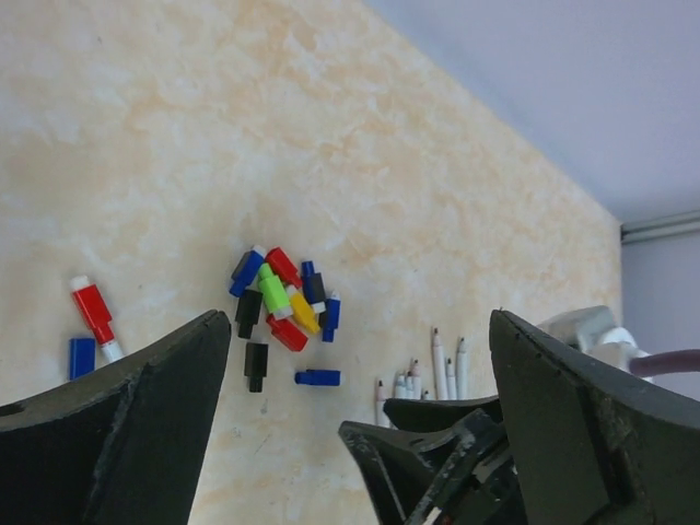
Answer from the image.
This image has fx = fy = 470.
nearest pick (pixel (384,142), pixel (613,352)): Pixel (613,352).
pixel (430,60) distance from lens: 52.2 centimeters.
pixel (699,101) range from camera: 52.7 centimeters.
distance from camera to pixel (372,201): 43.2 centimeters.
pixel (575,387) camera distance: 9.0 centimeters.
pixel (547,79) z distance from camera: 53.7 centimeters.
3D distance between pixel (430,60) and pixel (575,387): 50.0 centimeters.
